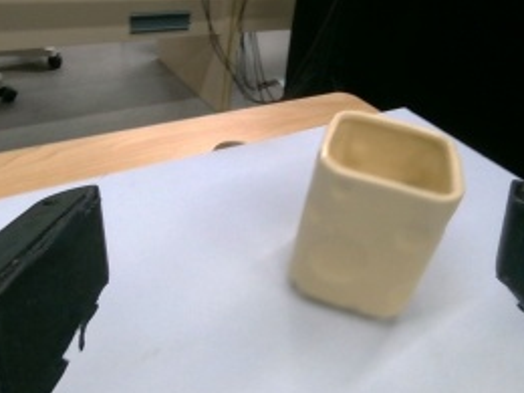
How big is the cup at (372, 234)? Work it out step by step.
True size ≈ 13.0 cm
Edge pixels: (350, 311), (405, 124)
Size in the image = √((405 - 350)² + (311 - 124)²) = 195 px
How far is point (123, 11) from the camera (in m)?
1.358
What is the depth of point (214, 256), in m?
0.321
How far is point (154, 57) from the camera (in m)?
2.143
